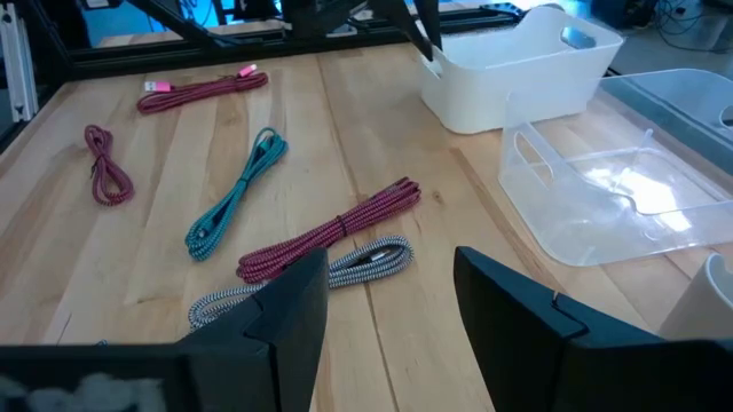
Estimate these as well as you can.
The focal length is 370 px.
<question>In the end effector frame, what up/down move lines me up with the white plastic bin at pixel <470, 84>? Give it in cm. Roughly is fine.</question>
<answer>up 4 cm</answer>
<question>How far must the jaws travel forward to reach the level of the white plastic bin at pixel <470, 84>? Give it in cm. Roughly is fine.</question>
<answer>28 cm</answer>
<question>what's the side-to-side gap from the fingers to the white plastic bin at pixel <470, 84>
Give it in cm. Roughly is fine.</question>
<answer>right 9 cm</answer>
